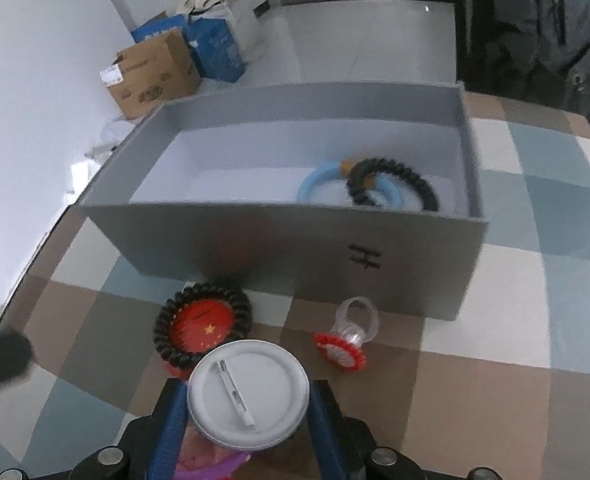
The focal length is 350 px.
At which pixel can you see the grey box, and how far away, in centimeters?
(296, 243), 13.2 centimeters

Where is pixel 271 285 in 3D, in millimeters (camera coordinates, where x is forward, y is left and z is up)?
(163, 11, -21)

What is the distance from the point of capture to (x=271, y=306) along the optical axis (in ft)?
0.545

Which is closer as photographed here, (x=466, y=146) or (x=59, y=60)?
(x=466, y=146)

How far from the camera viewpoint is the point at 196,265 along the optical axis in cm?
17.0

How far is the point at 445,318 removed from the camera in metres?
0.142

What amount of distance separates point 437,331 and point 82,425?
0.183 metres

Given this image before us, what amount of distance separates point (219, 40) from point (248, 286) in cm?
131.7

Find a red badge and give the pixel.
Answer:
[203, 327]

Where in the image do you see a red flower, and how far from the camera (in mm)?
(342, 345), 125 mm

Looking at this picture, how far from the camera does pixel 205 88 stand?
1103mm

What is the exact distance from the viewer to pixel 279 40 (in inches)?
63.02

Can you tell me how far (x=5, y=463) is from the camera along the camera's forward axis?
0.125m

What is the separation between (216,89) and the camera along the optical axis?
3.650 ft

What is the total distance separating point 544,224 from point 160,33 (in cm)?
133.1

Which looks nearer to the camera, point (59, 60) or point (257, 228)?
point (257, 228)

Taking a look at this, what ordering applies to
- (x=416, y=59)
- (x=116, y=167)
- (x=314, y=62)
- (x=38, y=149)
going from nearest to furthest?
(x=116, y=167)
(x=38, y=149)
(x=416, y=59)
(x=314, y=62)

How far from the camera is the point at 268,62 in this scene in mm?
1412

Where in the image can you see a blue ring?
(316,182)

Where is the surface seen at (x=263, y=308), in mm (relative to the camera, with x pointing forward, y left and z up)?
(166, 15, -33)

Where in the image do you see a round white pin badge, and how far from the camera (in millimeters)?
(249, 400), 104 millimeters

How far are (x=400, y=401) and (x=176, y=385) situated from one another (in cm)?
8.7

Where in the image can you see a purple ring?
[208,471]
